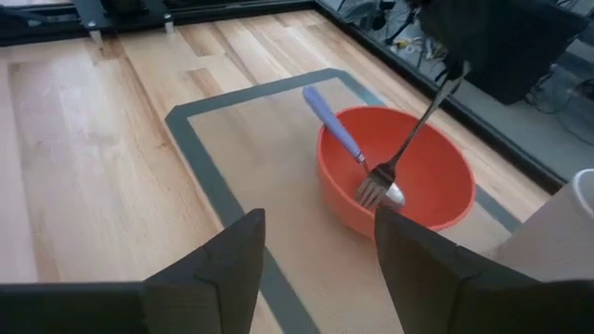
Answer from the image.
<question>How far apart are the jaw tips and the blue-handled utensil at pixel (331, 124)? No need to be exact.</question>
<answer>around 20 cm</answer>
